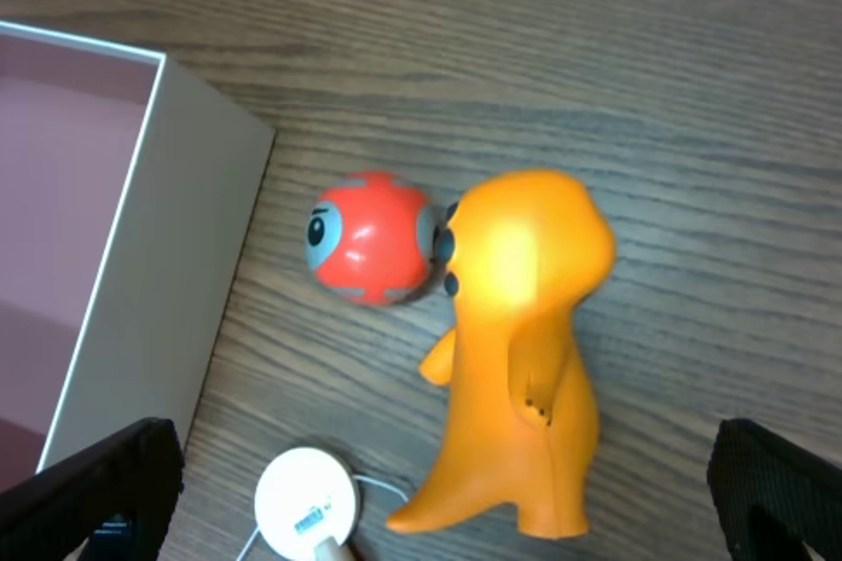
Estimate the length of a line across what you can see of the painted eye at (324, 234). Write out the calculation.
Actual size ≈ 2.4 cm
Endpoints: (324, 201), (324, 260)
Apparent size = 260 - 201 = 59 px
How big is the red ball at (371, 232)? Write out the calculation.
Actual size ≈ 5.5 cm
Endpoints: (371, 172), (371, 303)
Apparent size = 303 - 172 = 131 px
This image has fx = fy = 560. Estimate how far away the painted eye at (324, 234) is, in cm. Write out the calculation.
Depth = focal length * actual size / apparent size = 560 * 2.4 / 59 = 22.8 cm
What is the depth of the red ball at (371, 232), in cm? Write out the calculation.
Depth = focal length * actual size / apparent size = 560 * 5.5 / 131 = 23.5 cm
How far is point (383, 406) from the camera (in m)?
0.271
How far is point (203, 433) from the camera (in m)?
0.286
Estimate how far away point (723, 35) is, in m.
0.265
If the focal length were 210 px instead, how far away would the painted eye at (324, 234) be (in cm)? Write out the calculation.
Depth = focal length * actual size / apparent size = 210 * 2.4 / 59 = 8.5 cm
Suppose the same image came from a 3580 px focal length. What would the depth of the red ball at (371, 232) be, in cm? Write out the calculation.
Depth = focal length * actual size / apparent size = 3580 * 5.5 / 131 = 150.3 cm
